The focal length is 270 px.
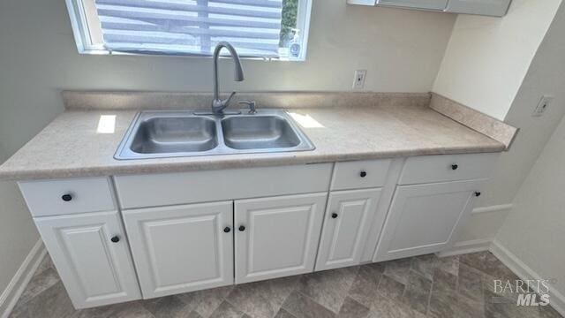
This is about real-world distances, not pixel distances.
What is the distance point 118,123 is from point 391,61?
1571 mm

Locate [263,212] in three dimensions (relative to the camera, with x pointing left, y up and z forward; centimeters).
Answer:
(9, -24, 123)

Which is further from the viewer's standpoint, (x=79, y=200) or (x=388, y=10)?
(x=388, y=10)

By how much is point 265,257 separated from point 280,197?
0.37 metres

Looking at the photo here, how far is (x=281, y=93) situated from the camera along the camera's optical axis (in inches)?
62.6

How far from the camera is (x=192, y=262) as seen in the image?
128 cm

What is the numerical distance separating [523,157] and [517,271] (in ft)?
2.55

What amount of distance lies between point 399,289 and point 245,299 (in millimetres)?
919

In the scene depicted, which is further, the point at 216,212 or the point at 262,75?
the point at 262,75

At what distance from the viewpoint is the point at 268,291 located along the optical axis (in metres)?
1.55

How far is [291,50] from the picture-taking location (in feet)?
5.10

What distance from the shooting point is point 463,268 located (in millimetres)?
1790

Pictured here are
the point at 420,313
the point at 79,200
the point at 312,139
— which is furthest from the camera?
the point at 420,313

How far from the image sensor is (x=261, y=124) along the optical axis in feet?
4.99

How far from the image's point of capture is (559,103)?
146 cm

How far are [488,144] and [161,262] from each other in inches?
67.1

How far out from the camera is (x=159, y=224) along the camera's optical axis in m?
1.13

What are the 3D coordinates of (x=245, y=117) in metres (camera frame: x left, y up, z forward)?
(0.20, 0.23, 1.47)

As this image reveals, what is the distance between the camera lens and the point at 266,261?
1.39m

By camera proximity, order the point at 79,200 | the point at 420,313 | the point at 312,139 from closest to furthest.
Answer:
the point at 79,200 → the point at 312,139 → the point at 420,313

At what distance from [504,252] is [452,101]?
1.12 metres

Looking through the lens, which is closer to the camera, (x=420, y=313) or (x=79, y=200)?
(x=79, y=200)

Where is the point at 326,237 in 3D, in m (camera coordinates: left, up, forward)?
(-0.23, -0.41, 1.40)
